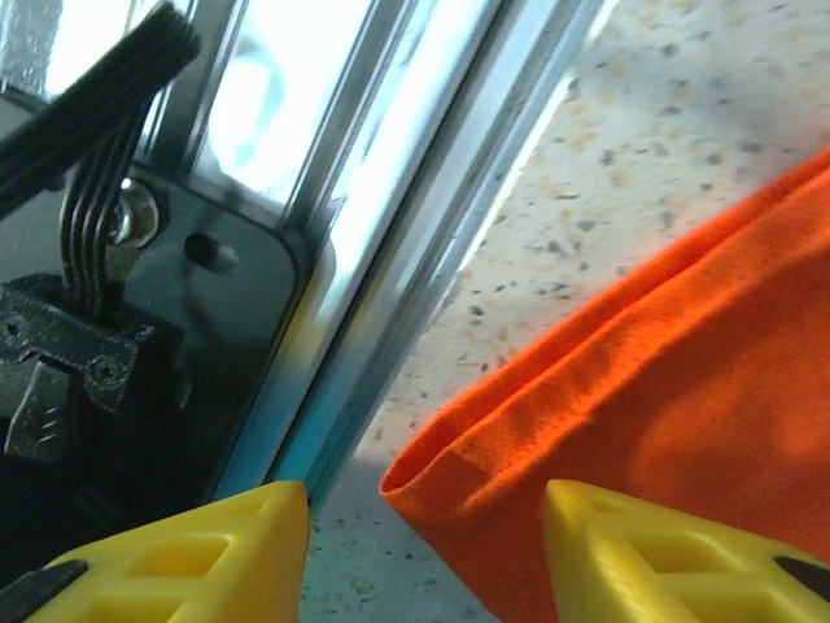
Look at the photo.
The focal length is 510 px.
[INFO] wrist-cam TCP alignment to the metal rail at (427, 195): 0.1 cm to the right, 4.9 cm up
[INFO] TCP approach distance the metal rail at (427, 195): 3.5 cm
